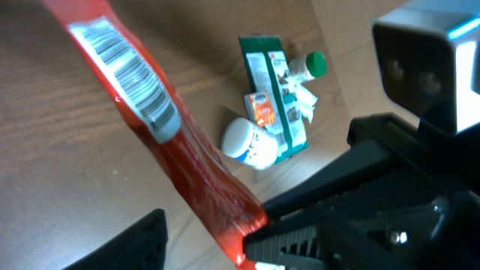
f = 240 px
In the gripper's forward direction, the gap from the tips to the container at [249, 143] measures 306 millimetres.
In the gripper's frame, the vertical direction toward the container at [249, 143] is down.
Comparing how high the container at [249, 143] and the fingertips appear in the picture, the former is higher.
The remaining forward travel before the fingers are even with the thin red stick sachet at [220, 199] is 6 millimetres.
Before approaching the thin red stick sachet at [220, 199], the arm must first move 8 millimetres to the left and 5 millimetres up.
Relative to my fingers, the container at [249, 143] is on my right.
